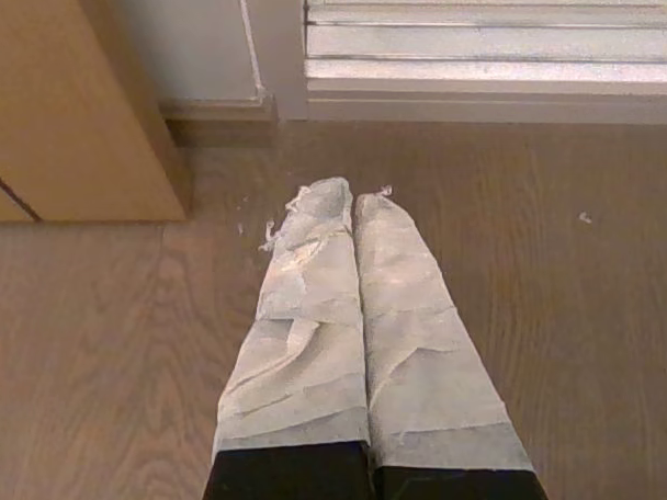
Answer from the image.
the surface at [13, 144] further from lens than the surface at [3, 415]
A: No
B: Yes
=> A: No
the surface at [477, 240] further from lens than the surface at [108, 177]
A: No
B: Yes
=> B: Yes
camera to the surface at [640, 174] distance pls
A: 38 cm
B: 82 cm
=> B: 82 cm
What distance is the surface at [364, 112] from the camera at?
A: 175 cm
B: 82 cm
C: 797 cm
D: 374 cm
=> B: 82 cm
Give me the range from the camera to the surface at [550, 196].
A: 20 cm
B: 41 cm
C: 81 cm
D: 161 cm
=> C: 81 cm
